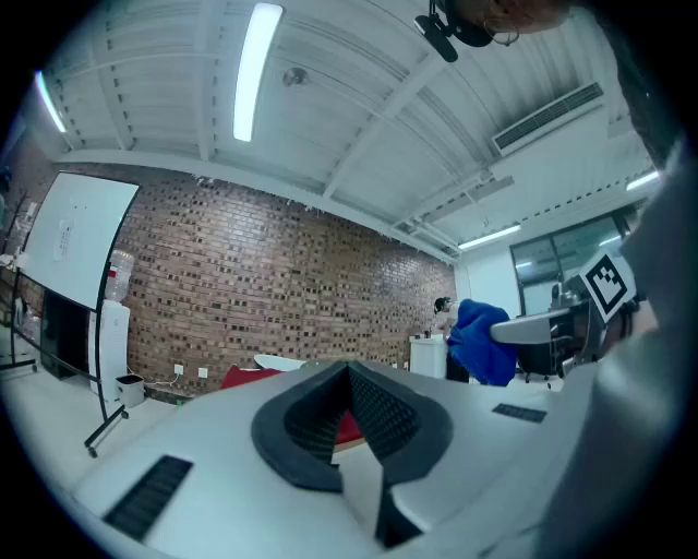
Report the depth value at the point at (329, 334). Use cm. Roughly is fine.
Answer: 218 centimetres
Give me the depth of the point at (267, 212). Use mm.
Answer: 2134 millimetres
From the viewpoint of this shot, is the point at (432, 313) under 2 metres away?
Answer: No
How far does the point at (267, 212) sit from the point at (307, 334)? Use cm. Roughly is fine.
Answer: 177 centimetres
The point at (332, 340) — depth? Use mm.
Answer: 2185 millimetres
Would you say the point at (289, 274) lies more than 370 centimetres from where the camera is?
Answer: No
